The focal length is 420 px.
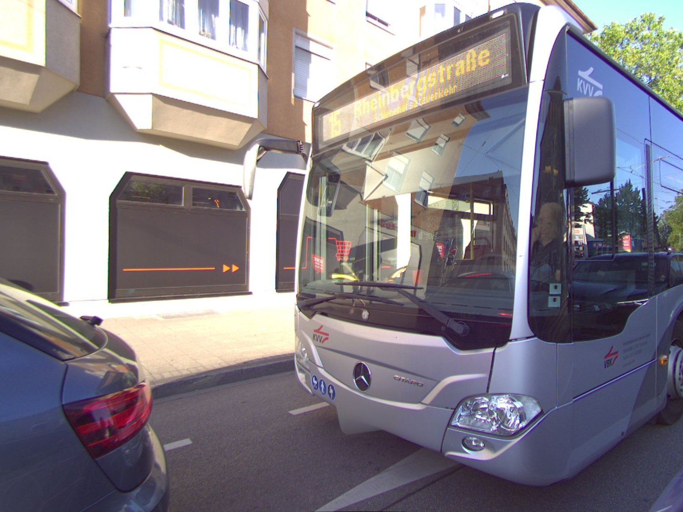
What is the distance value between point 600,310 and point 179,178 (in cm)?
833

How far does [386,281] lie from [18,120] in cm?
768

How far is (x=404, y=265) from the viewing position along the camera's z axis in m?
3.41

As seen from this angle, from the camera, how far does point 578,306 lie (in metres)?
6.74

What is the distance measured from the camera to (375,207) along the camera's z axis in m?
4.71

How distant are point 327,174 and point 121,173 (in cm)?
587

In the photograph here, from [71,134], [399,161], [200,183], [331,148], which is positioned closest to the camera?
[399,161]

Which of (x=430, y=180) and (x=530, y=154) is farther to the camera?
(x=430, y=180)

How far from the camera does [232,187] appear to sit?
985 centimetres

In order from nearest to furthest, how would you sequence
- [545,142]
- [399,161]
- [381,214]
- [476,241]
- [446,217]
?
[545,142] → [399,161] → [446,217] → [381,214] → [476,241]

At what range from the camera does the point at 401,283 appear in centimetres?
321

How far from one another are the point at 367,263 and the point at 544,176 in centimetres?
262

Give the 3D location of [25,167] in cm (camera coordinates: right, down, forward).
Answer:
(-541, -147, 752)

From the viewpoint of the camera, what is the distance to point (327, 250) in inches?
165

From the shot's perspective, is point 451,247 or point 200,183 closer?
point 451,247

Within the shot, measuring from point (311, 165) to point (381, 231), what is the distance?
1.17 m

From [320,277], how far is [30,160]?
643 centimetres

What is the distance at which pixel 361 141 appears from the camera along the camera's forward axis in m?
3.38

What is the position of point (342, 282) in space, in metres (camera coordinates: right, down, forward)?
(0.01, 0.21, 3.57)

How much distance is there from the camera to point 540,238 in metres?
2.21

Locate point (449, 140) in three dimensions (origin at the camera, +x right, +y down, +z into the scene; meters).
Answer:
(0.75, -0.78, 2.90)

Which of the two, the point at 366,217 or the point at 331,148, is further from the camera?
the point at 366,217

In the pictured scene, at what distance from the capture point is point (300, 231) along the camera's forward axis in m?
4.01
